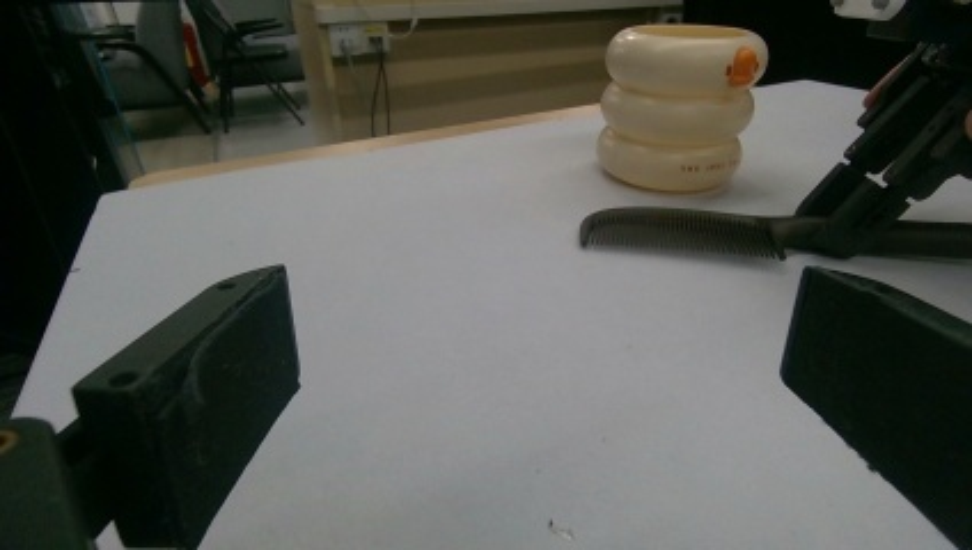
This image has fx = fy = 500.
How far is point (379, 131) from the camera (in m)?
1.611
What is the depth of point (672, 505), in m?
0.153
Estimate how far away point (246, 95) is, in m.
3.638
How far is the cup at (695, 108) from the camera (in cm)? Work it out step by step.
Physical size ≈ 9.7 cm
Opposite edges: (601, 98), (749, 114)
Size in the image = √((749 - 601)² + (114 - 98)²) = 149 px
Distance from the camera = focal length · physical size / size in the image = 500 · 9.7 / 149 = 32.6 cm
